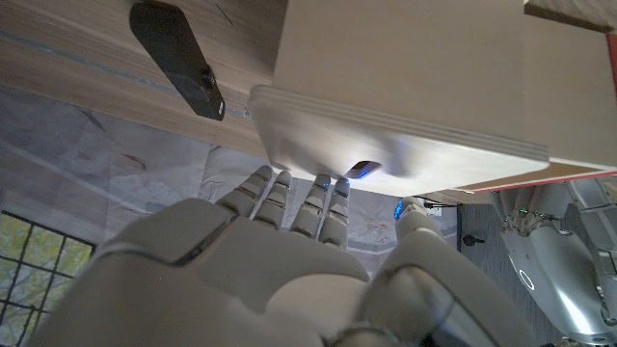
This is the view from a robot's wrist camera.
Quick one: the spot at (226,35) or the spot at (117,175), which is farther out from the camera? spot at (117,175)
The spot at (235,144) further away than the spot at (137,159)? No
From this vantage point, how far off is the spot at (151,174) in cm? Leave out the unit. 53.0
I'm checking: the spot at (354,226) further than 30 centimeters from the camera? Yes
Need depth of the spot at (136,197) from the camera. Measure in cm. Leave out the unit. 51.3
